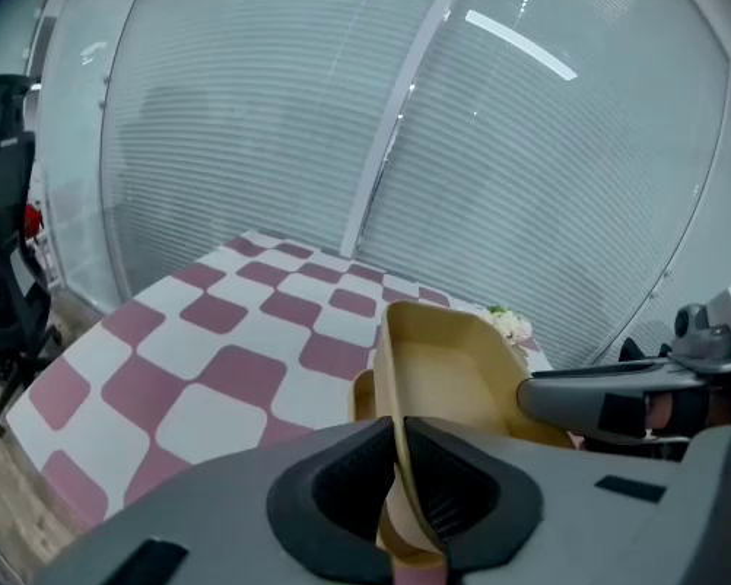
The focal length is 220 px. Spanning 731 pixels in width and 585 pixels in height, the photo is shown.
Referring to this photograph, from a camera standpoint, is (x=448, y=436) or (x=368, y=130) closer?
(x=448, y=436)

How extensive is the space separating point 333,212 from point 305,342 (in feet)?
1.191

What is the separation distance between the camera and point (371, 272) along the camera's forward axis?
530mm

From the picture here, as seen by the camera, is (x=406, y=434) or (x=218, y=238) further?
(x=218, y=238)

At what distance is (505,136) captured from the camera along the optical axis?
1.286 feet

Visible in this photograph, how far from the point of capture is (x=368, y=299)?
0.420 metres

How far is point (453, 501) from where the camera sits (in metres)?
0.057

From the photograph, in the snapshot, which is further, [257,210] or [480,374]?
[257,210]

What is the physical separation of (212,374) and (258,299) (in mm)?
145

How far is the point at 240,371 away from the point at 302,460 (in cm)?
19.9

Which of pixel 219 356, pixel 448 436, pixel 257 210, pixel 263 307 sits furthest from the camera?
pixel 257 210

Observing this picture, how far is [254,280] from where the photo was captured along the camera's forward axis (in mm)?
368

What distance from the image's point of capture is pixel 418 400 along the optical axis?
0.474ft

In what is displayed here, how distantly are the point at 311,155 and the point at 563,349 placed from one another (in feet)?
3.435

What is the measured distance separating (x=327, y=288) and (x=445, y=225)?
0.330 meters

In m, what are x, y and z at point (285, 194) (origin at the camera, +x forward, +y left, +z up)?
(0.529, 0.204, 0.246)

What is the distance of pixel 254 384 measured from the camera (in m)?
0.212

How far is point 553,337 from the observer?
2.005 ft

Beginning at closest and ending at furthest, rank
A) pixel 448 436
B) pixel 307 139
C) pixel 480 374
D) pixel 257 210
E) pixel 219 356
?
pixel 448 436, pixel 480 374, pixel 219 356, pixel 307 139, pixel 257 210

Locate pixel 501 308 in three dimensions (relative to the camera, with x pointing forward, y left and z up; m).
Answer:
(0.393, -0.273, -0.030)

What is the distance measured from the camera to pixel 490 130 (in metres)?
0.394

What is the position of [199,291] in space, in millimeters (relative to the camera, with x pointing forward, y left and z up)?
(305, 256, 6)

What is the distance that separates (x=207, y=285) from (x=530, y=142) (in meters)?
0.721
